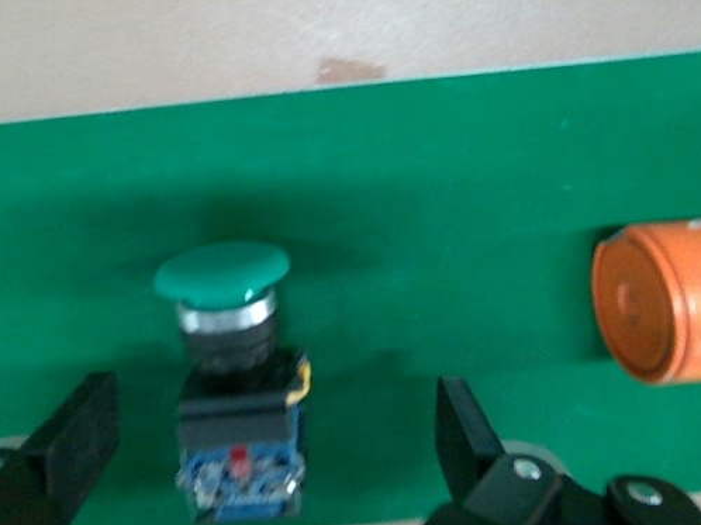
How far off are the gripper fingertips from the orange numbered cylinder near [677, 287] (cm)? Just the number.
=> 11.2
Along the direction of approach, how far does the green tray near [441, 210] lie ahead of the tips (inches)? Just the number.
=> 0.4
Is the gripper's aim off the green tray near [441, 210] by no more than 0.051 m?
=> No.
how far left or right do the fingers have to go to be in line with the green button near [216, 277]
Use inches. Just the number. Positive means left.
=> 0.7
